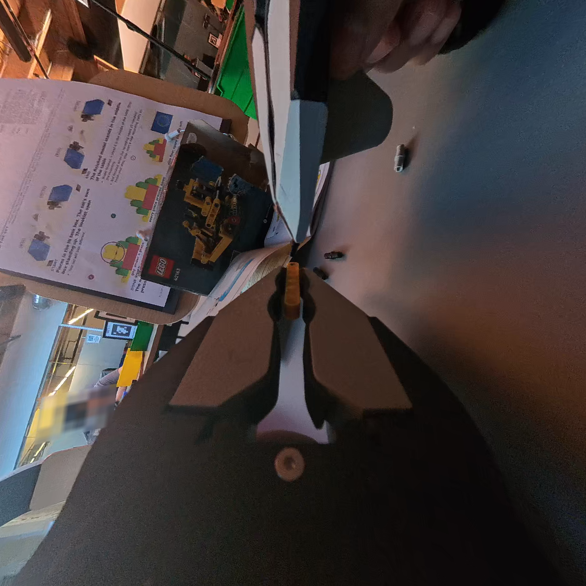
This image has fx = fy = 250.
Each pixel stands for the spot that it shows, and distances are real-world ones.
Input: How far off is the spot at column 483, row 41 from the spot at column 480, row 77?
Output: About 0.022 m
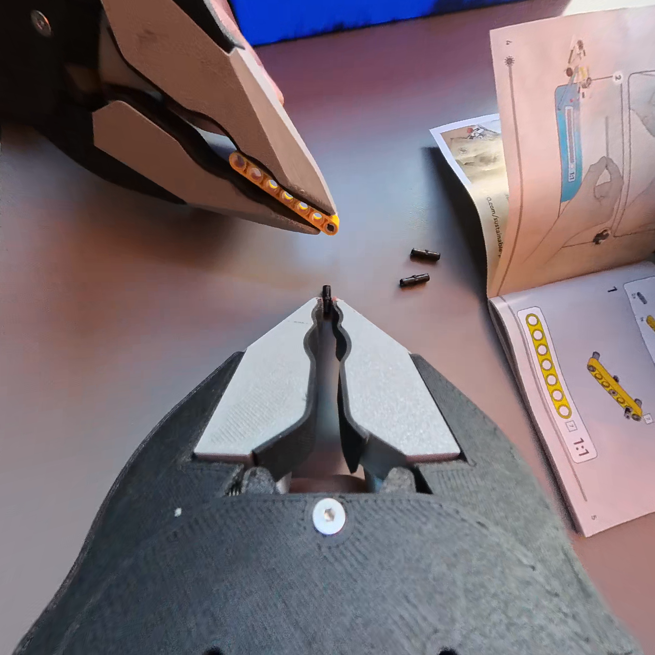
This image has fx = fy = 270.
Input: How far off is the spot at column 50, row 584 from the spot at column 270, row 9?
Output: About 0.335 m
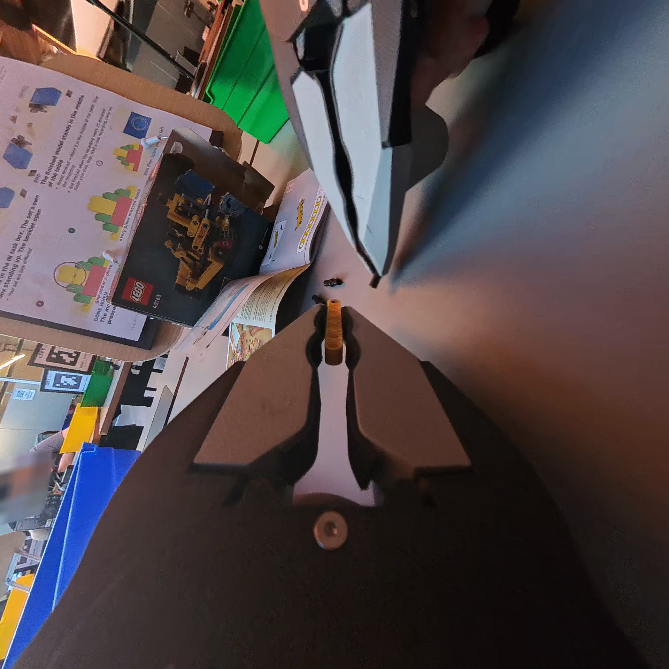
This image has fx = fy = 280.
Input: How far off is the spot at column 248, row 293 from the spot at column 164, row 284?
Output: About 0.107 m
